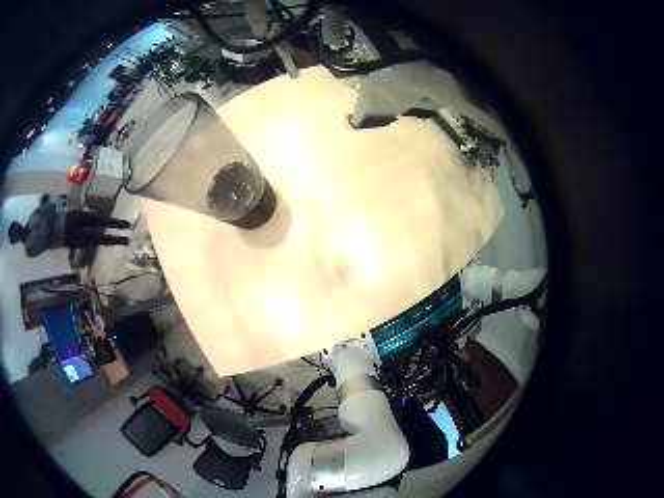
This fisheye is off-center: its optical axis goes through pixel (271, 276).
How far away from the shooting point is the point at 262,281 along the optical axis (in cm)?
35.3

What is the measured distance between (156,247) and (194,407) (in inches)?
66.81

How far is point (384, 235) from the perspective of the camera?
0.271 meters

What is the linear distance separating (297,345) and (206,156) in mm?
385

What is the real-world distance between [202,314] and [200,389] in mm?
1816

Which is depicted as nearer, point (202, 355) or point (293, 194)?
point (293, 194)

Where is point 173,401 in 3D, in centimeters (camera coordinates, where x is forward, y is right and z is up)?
(101.7, -90.0, -116.4)

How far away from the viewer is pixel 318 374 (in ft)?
3.826

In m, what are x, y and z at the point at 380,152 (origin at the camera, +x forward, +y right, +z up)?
(0.242, 0.251, 0.283)

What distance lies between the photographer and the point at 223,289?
383 mm

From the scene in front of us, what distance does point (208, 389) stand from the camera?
58.45 inches

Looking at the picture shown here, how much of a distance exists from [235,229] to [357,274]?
0.292 meters

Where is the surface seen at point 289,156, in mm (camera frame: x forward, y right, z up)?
(299, 43, 274)

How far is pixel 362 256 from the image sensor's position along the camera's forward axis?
0.290 metres

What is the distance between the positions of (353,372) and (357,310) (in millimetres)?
134

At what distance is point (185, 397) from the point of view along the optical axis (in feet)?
4.557

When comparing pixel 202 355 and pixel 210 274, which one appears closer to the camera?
pixel 210 274

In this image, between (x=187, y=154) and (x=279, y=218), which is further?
(x=279, y=218)

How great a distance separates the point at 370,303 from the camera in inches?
11.66

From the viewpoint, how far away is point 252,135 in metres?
0.311

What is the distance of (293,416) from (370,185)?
23.84 inches

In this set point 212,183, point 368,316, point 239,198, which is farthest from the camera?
point 368,316

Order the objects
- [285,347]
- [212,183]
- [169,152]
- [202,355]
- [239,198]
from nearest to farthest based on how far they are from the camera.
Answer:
[169,152] < [212,183] < [239,198] < [285,347] < [202,355]
